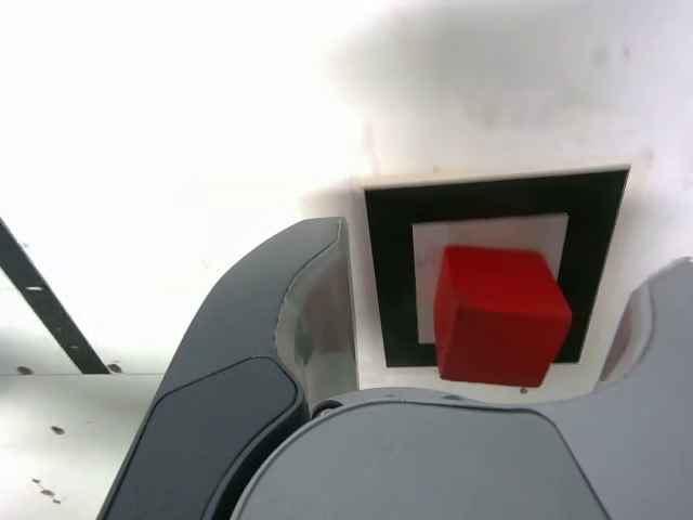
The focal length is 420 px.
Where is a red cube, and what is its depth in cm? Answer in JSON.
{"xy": [501, 313], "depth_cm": 14.5}
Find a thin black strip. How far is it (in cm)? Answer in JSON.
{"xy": [23, 273], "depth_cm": 21.4}
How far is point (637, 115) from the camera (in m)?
0.14
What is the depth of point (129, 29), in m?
0.14
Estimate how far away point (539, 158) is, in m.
0.15
